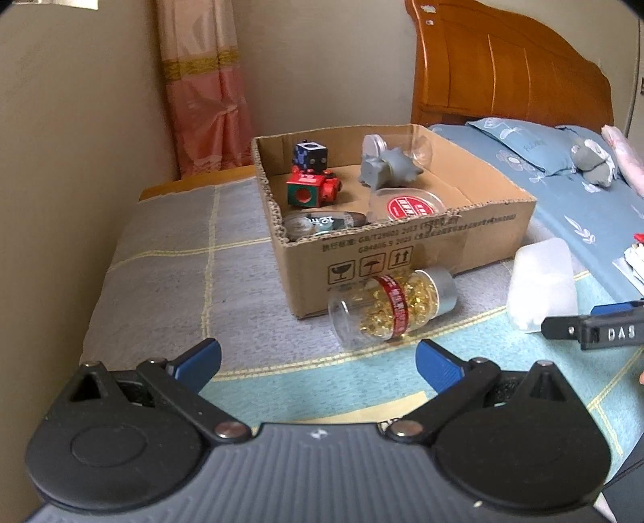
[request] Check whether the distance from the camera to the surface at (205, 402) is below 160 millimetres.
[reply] yes
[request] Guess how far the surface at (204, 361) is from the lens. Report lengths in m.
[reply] The distance from the camera to the surface at (204, 361) is 0.114 metres.
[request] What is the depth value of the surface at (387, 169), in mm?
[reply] The surface at (387, 169) lies at roughly 334 millimetres from the camera.
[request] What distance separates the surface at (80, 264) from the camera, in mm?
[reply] From where the picture was taken, the surface at (80, 264) is about 298 millimetres away.
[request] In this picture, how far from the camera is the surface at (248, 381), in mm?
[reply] From where the picture was taken, the surface at (248, 381) is about 198 millimetres away.
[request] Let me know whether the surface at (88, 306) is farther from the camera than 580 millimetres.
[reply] no
